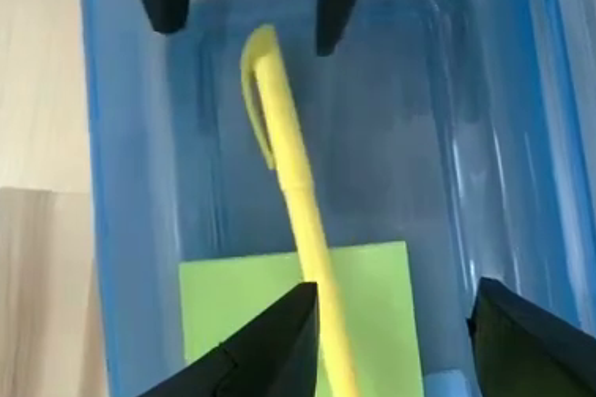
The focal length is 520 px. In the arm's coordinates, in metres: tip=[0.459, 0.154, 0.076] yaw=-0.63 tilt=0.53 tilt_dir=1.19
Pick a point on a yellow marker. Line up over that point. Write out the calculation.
Yellow marker: at (264, 66)
Where the gripper would land: (405, 302)
Offset right in the picture ≈ -0.046 m
Offset up in the picture ≈ 0.079 m
Picture right, in the arm's axes = (cos(yaw), sin(yaw)) = (cos(-0.63), sin(-0.63)) = (0.808, -0.589)
Picture up, in the arm's axes = (-sin(yaw), cos(yaw)) = (0.589, 0.808)
Move = offset right × picture right + offset up × picture up = -0.046 × (0.808, -0.589) + 0.079 × (0.589, 0.808) = (0.009, 0.091) m
Goal = tip + move = (0.459, 0.154) + (0.009, 0.091) = (0.468, 0.245) m
Distance to move = √(0.009² + 0.091²) = 0.091 m
Lined up before the move (within 0.02 m)? 0.091 ≥ 0.02, so no
